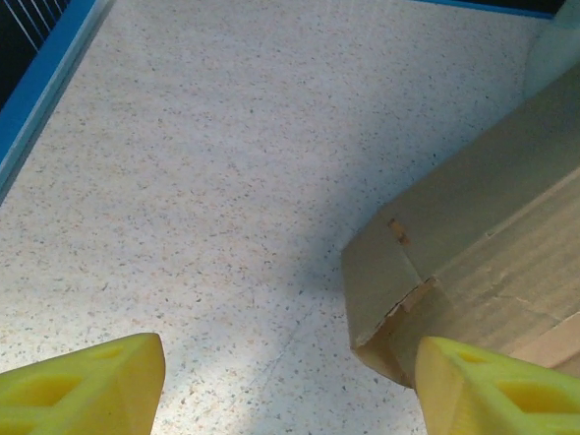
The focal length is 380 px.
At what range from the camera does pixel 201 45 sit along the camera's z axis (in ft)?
1.580

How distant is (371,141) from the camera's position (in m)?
0.428

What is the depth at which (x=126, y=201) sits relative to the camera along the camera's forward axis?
0.381 metres

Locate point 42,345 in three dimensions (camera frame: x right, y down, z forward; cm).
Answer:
(-20.9, 10.9, 31.8)

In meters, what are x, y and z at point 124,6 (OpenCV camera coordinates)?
(-0.224, -0.286, 0.509)

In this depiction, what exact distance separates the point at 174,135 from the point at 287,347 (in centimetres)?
25.5

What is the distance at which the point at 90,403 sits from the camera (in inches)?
2.44

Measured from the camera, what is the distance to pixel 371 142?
0.427 m

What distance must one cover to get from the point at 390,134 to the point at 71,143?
35.2cm

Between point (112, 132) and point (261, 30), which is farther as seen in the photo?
point (261, 30)

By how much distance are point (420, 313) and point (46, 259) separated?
1.094 feet

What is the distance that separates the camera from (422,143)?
43.1 cm

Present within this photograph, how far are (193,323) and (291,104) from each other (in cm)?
26.5

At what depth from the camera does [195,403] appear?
306mm

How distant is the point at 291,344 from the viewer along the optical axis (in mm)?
329

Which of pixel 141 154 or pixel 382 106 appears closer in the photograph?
pixel 141 154

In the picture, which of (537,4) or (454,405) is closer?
(454,405)

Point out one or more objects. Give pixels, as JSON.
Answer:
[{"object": "paper box", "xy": [481, 246]}]
